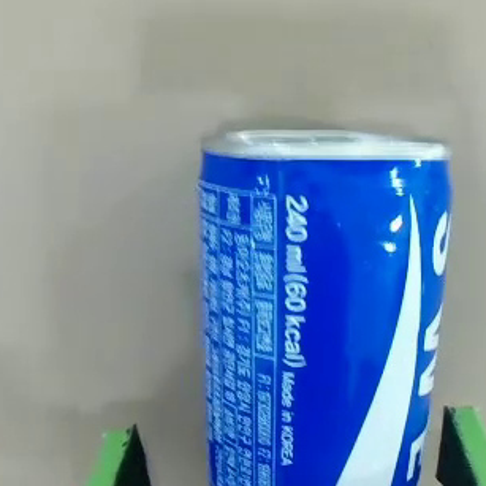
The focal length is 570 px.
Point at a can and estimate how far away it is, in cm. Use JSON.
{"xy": [325, 224], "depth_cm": 9.5}
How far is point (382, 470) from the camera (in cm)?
11.0
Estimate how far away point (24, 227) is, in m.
0.14
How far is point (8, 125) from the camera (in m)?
0.13
